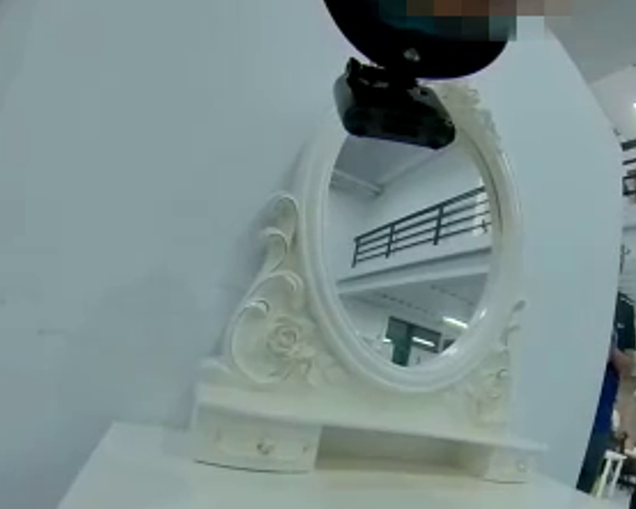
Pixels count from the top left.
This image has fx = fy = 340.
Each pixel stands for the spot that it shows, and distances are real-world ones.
(1) Checking: how far is the spot at pixel 478,500 from the spot at pixel 278,335?
Solution: ~15.8 inches.
(2) How far into the scene is the spot at pixel 299,308, counting from the camera?
Solution: ~21.3 inches.
(3) As seen in the photo, which lies farther from the camera: the spot at pixel 125,347 or the spot at pixel 538,329?
Solution: The spot at pixel 538,329.
(4) So how far away from us is the spot at pixel 478,500 in this picture?
Solution: ~15.4 inches.
(5) What's nearer the camera in this picture, the spot at pixel 278,335 or the spot at pixel 336,179?
Solution: The spot at pixel 278,335.
(6) distance from camera to the spot at pixel 10,361?
Solution: ~16.3 inches.
(7) what is distance between the spot at pixel 125,347 and the spot at pixel 336,179
Solution: ~18.0 inches.
